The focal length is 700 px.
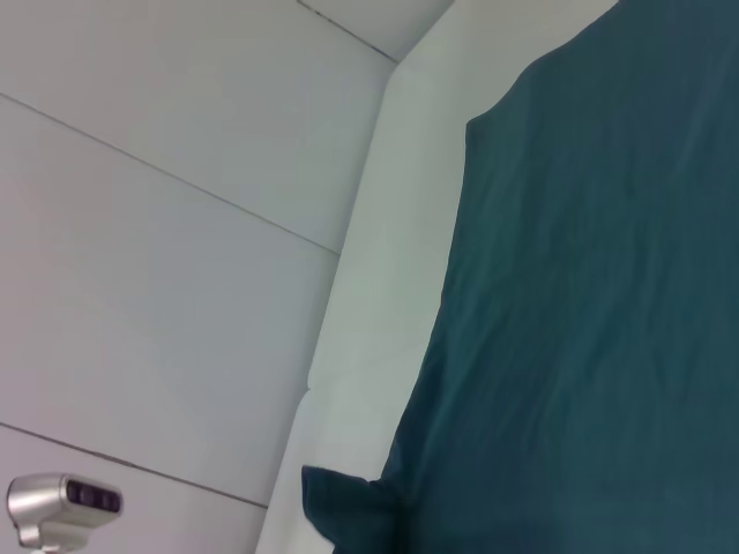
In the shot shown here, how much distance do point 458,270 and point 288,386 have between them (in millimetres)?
379

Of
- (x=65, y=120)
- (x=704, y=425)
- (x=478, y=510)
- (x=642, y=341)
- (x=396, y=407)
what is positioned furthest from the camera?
(x=65, y=120)

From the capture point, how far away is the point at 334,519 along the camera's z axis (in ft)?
1.890

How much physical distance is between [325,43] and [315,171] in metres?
0.224

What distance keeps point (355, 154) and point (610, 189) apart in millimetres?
631

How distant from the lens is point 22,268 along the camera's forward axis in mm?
854

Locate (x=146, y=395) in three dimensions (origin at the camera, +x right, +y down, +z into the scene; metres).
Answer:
(-0.289, 0.144, 0.883)

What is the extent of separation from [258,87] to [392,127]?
8.27 inches

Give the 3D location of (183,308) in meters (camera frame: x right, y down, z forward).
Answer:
(-0.256, 0.038, 0.928)

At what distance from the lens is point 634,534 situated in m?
0.385

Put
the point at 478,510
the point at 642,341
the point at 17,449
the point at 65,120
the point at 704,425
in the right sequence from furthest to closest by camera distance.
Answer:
the point at 65,120
the point at 17,449
the point at 478,510
the point at 642,341
the point at 704,425

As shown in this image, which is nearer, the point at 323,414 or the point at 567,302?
the point at 567,302

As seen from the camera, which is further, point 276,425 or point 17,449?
point 276,425

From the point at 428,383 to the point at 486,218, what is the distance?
0.171m

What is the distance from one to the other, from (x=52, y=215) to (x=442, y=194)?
1.607ft

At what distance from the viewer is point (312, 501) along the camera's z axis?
1.897 ft

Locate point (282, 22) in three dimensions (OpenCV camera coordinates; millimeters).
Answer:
(-148, -404, 1104)

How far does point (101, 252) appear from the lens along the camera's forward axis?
2.952 ft

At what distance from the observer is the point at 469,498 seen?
20.56 inches

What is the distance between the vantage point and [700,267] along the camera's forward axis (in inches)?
16.52

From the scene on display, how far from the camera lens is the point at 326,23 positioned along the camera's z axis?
3.736ft

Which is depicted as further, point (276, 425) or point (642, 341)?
point (276, 425)

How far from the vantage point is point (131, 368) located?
0.882 metres
